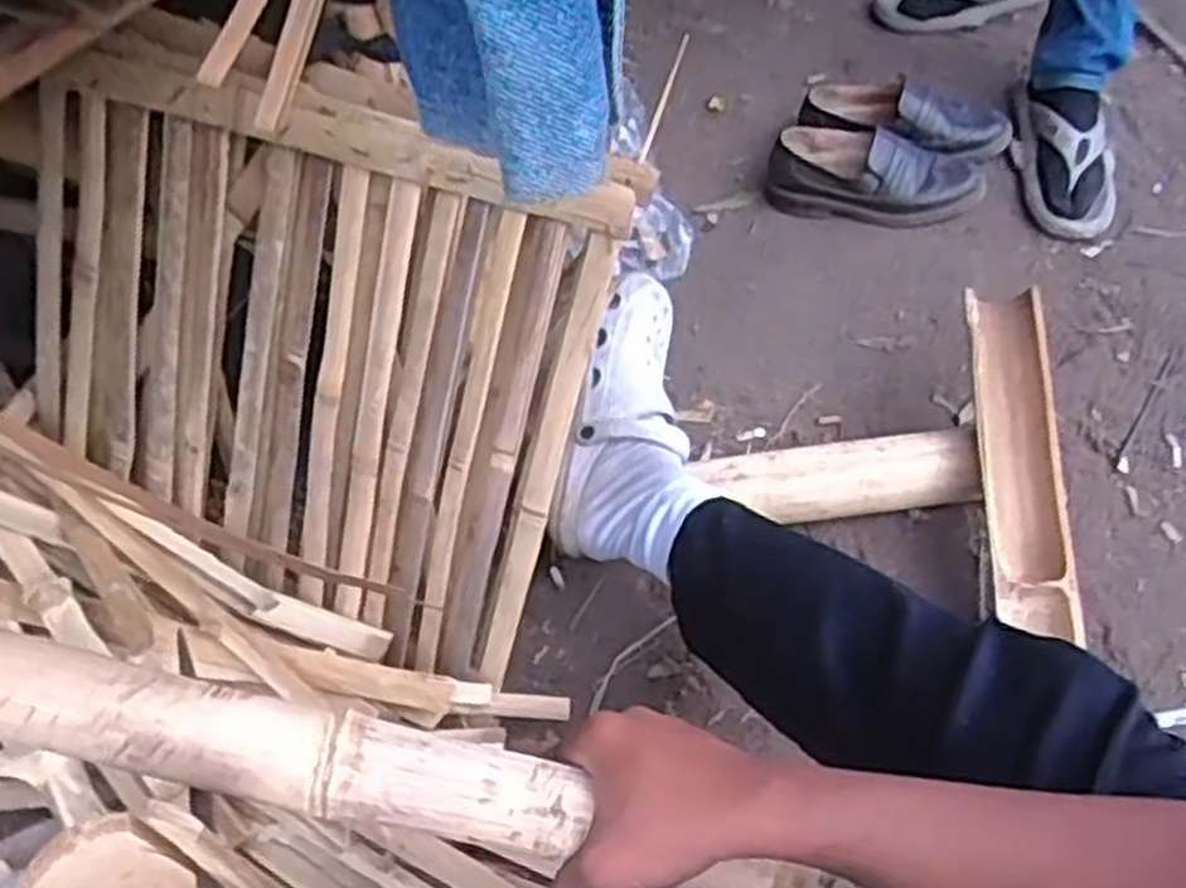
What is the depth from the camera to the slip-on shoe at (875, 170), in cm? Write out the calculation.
Edge pixels: (767, 162), (984, 192)
True size parallel to the image plane ~ 28.9 cm
Apparent size = sqrt((984 - 767)**2 + (192 - 162)**2) = 219 px
Focal length ~ 1010 px
Distance from the camera = focal length * true size / apparent size = 1010 * 28.9 / 219 = 133.3 cm
